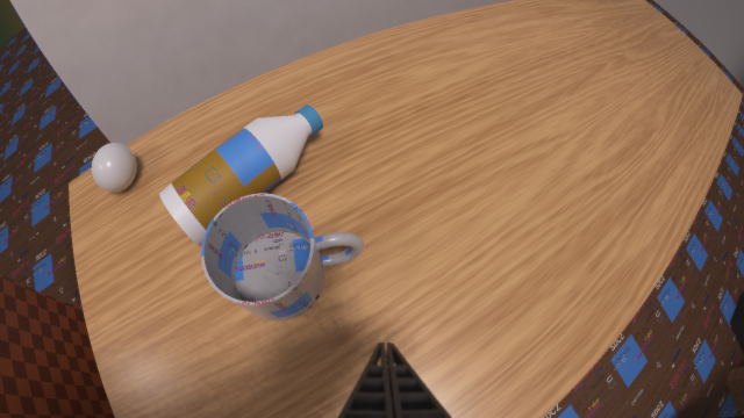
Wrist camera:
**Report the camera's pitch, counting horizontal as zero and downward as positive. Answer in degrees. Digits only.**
63

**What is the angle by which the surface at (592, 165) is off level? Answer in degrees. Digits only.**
0

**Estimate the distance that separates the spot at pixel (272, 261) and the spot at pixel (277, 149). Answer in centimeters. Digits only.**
10.0

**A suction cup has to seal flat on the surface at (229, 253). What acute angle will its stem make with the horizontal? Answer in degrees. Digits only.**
0

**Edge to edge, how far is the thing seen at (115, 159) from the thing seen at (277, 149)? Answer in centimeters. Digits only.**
7.5

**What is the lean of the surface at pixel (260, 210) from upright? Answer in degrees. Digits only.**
0

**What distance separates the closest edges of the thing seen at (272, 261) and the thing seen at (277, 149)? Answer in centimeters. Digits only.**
2.0

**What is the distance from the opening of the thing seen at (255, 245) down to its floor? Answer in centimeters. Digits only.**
6.8

